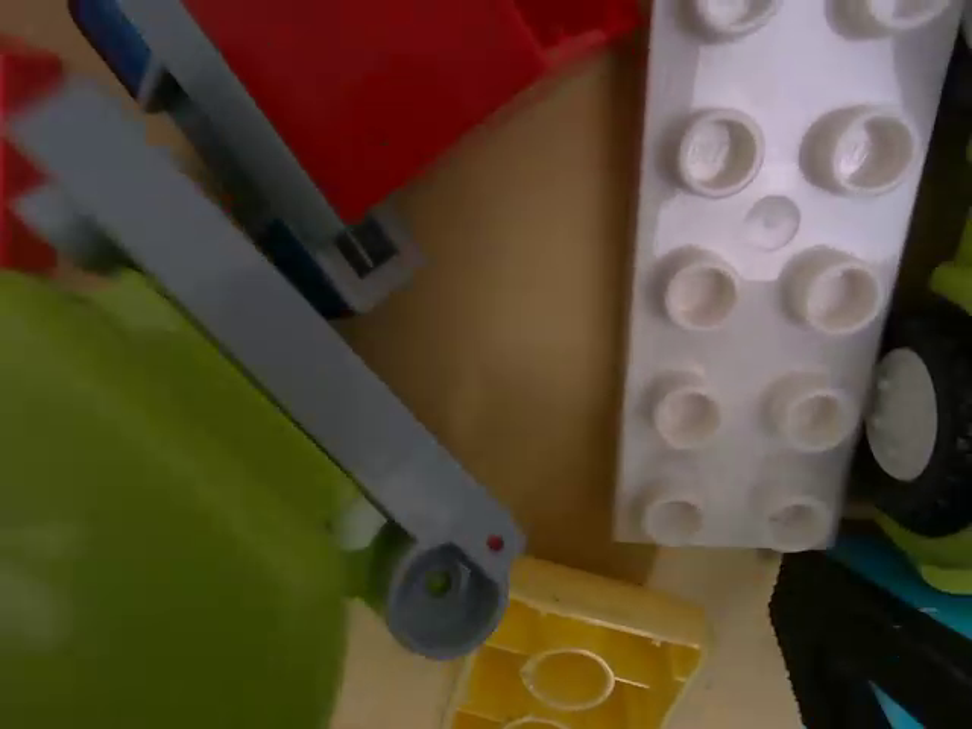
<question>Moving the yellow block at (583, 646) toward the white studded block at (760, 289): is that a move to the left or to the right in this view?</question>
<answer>Right.</answer>
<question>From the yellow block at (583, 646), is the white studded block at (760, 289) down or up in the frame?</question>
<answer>Up.</answer>
